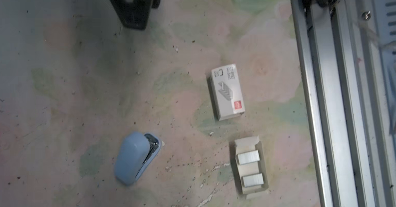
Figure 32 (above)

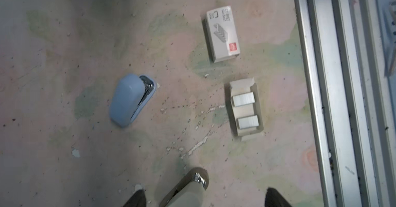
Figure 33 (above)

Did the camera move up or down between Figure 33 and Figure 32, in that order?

up

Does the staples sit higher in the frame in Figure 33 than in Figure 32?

yes

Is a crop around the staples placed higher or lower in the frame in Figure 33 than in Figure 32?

higher

